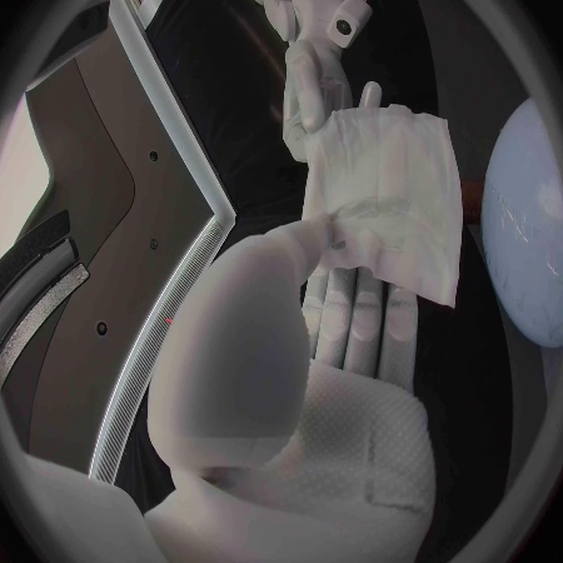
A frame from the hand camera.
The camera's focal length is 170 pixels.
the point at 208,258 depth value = 1.32 meters.
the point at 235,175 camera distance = 1.29 meters.
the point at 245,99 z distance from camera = 0.82 meters.
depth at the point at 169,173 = 1.03 meters.
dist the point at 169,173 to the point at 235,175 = 0.54 meters.
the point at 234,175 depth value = 1.30 meters.
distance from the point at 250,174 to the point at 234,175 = 0.18 meters.
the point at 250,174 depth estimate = 1.22 meters.
